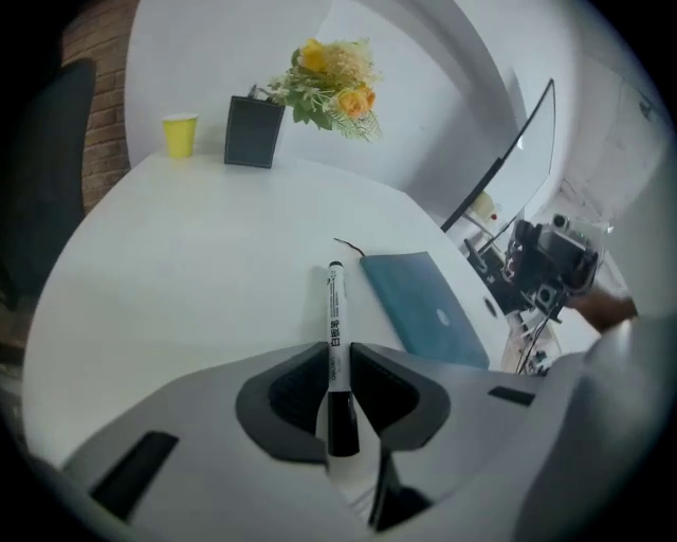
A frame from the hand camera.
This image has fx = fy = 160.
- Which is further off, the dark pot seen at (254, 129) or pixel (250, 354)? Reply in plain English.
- The dark pot seen at (254, 129) is farther.
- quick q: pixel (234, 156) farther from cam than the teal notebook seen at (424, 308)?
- yes
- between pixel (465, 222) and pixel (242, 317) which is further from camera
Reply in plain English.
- Probably pixel (465, 222).
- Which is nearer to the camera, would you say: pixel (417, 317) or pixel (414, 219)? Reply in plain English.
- Pixel (417, 317) is the nearer one.
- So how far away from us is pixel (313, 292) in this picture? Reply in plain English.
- It's roughly 145 mm from the lens.
